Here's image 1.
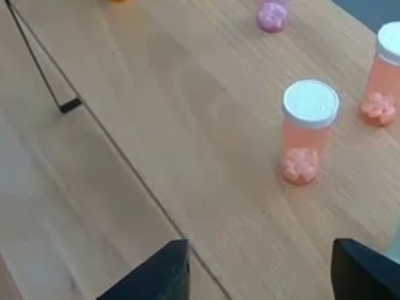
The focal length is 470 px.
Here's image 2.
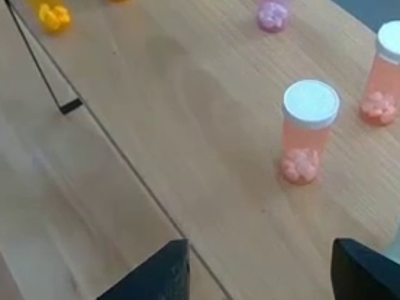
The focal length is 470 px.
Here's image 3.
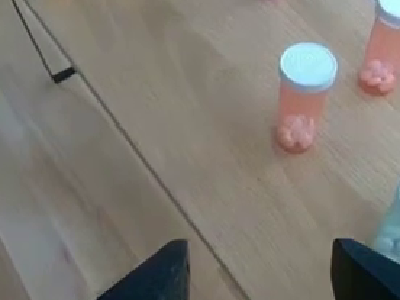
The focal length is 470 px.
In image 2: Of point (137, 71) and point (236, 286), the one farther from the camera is point (137, 71).
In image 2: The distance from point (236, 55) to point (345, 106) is 8 cm.
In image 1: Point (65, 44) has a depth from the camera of 35 cm.
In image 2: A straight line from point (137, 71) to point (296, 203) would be 15 cm long.
